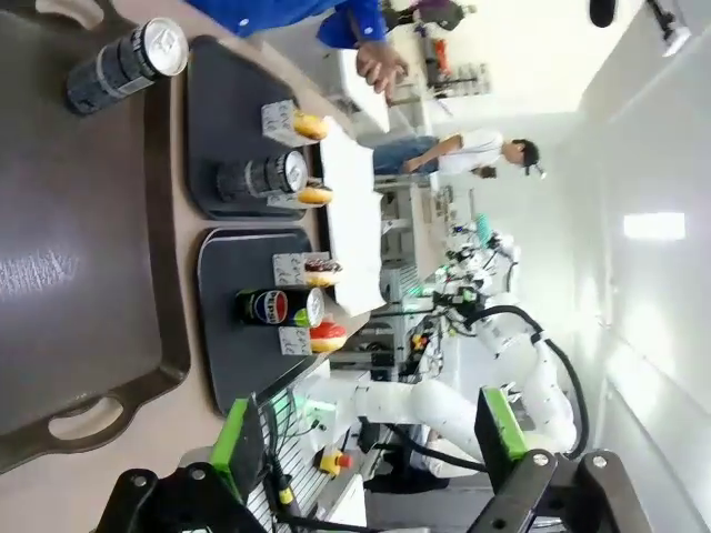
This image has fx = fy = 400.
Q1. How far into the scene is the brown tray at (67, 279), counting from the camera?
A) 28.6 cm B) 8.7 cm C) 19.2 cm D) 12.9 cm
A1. A)

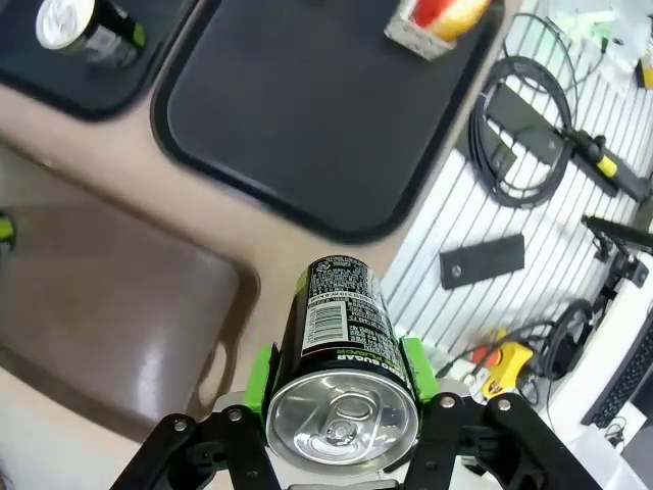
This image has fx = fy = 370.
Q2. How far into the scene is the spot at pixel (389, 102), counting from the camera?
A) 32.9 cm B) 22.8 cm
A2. A)

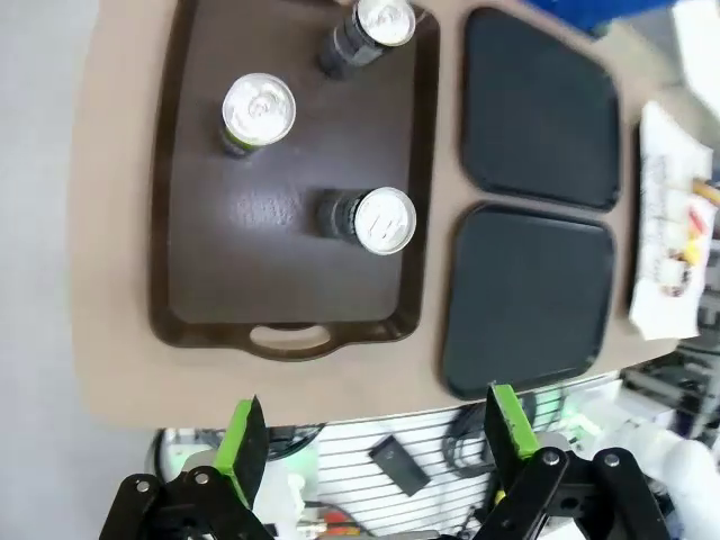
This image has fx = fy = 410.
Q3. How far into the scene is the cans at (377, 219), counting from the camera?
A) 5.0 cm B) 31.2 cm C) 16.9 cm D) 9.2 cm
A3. B)

